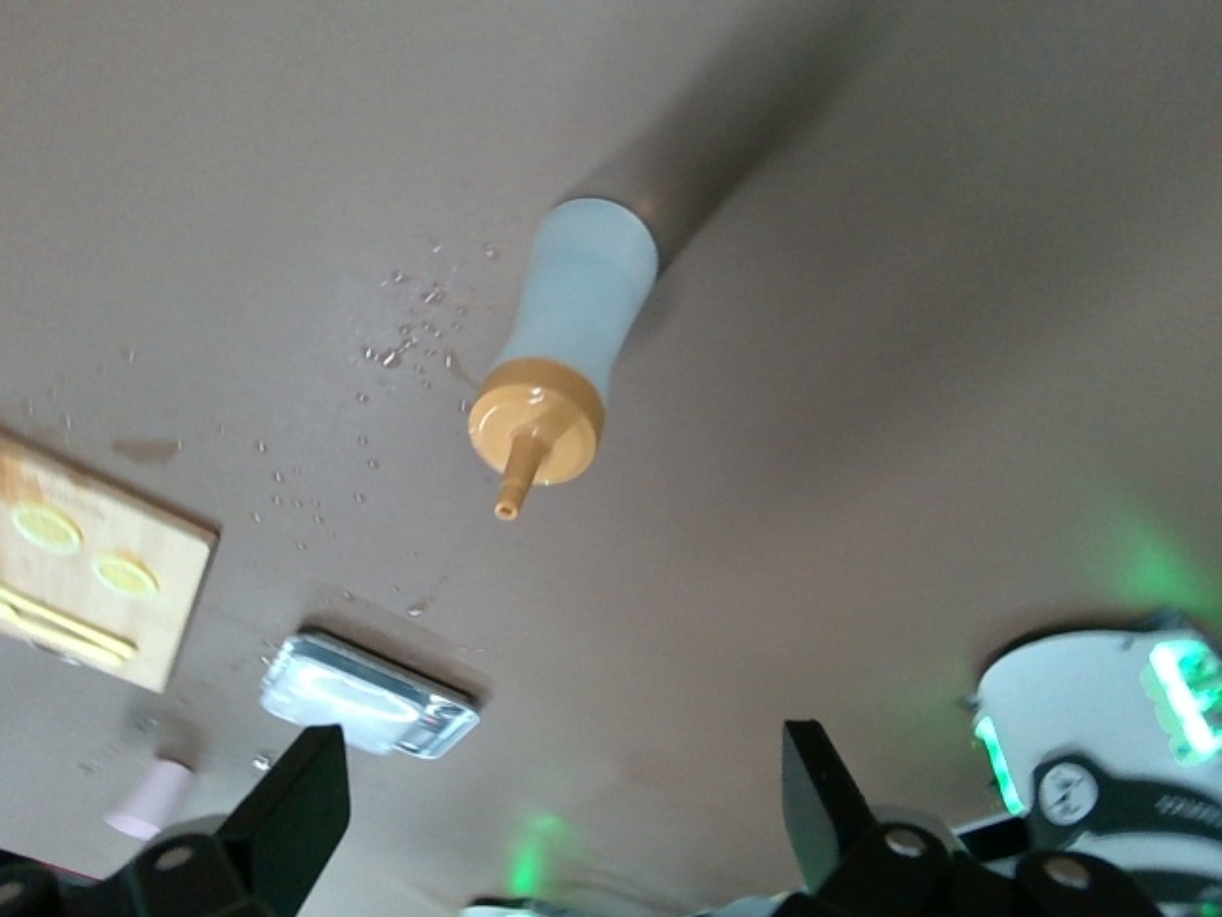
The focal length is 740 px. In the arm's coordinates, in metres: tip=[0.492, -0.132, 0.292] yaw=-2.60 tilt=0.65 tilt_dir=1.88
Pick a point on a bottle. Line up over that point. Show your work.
Bottle: pixel (568, 335)
Spot straight below the gripper: (687, 187)
Gap right in the image ≈ -0.038 m
Gap up in the image ≈ -0.017 m
Image right, in the arm's axes = (cos(yaw), sin(yaw)) = (cos(-2.60), sin(-2.60)) = (-0.857, -0.516)
Image up, in the arm's axes = (-sin(yaw), cos(yaw)) = (0.516, -0.857)
Move = gap right × image right + gap up × image up = -0.038 × (-0.857, -0.516) + (-0.017) × (0.516, -0.857) = (0.024, 0.034) m
New position = tip + move = (0.492, -0.132) + (0.024, 0.034) = (0.516, -0.098) m
Length of the move = √(0.024² + 0.034²) = 0.042 m
Lined up to begin with (within 0.02 m)? 0.042 ≥ 0.02, so no
